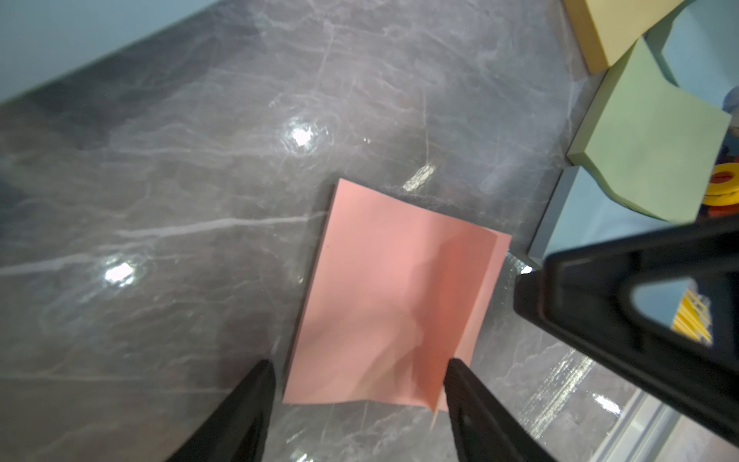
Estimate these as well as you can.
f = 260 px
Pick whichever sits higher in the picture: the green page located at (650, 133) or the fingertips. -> The green page located at (650, 133).
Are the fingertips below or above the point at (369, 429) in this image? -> Above.
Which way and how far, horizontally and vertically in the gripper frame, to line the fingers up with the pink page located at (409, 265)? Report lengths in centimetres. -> 2.0 centimetres to the right, 2.4 centimetres up.
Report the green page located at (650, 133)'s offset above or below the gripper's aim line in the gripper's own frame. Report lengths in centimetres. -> 6.6 centimetres up.
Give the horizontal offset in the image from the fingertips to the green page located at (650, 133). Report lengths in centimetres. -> 16.8 centimetres to the right.
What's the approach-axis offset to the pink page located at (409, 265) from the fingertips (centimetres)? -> Around 2.9 centimetres.
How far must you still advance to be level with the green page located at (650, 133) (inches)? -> Around 3.7 inches.
